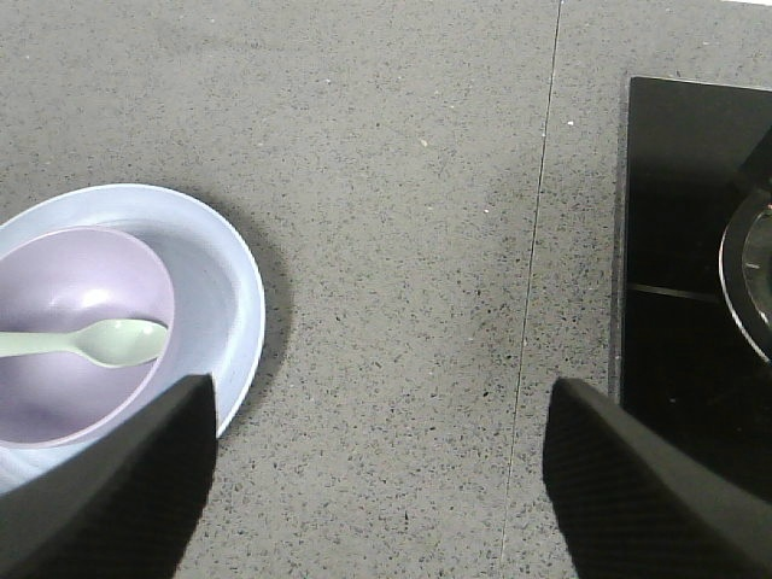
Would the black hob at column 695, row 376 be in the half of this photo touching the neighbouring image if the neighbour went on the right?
yes
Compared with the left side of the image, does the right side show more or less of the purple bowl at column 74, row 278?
less
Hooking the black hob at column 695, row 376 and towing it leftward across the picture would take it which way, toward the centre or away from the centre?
toward the centre
